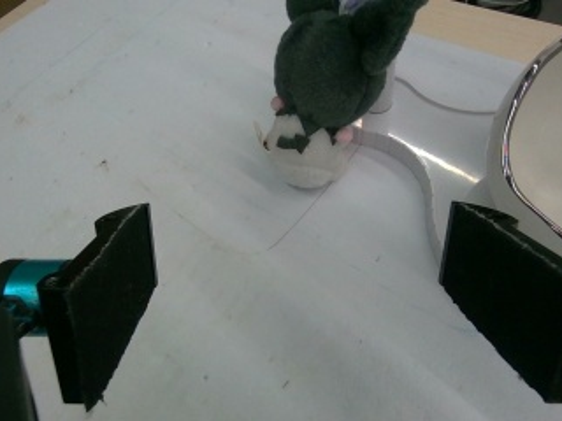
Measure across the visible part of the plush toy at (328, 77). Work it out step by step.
True size: about 5.7 cm
Endpoints: (278, 53), (374, 100)
Size in the image = sqrt((374 - 278)^2 + (100 - 53)^2) = 107 px
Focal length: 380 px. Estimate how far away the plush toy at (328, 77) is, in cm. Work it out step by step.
Depth = focal length * true size / size in the image = 380 * 5.7 / 107 = 20.2 cm
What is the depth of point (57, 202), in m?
0.30
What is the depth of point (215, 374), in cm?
20.8
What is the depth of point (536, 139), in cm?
20.3
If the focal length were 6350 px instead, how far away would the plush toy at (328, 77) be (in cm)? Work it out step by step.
Depth = focal length * true size / size in the image = 6350 * 5.7 / 107 = 338.3 cm
